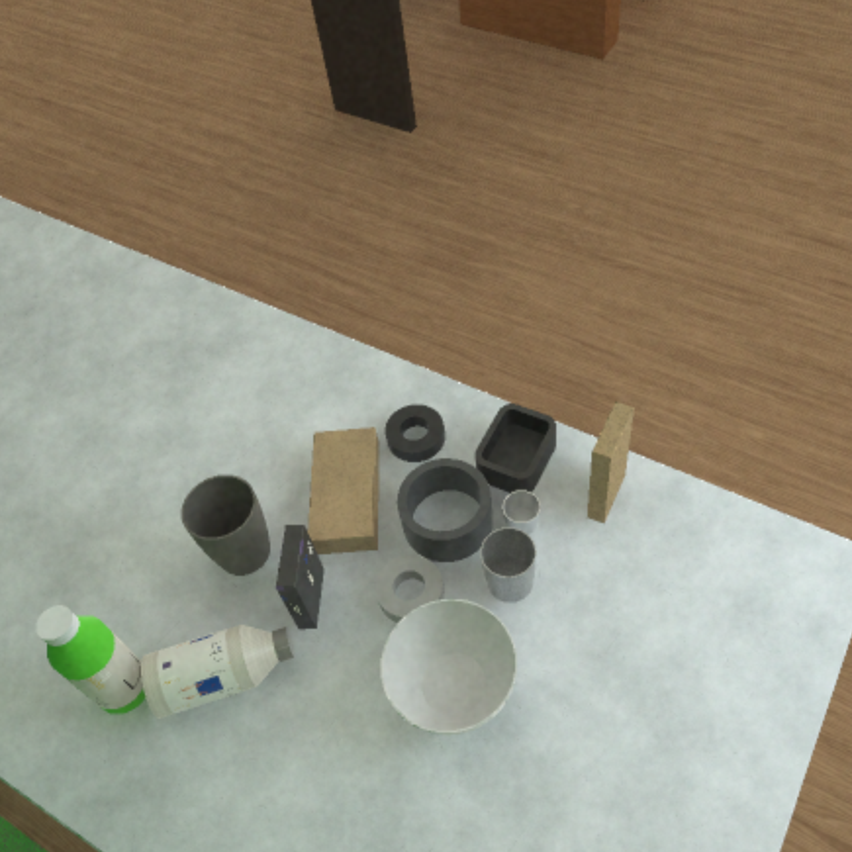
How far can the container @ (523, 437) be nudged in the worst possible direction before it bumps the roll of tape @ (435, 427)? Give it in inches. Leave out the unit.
1.9
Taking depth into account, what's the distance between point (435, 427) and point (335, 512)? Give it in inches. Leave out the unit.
5.9
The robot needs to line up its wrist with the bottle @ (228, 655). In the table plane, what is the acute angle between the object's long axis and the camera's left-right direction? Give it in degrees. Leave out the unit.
16
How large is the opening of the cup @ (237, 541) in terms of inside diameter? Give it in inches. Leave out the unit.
2.7
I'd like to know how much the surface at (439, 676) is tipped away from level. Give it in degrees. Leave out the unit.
0
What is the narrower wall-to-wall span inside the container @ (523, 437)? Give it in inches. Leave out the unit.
2.1
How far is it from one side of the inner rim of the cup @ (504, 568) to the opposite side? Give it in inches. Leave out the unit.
2.0
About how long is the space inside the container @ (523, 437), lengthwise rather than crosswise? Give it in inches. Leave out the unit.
2.9
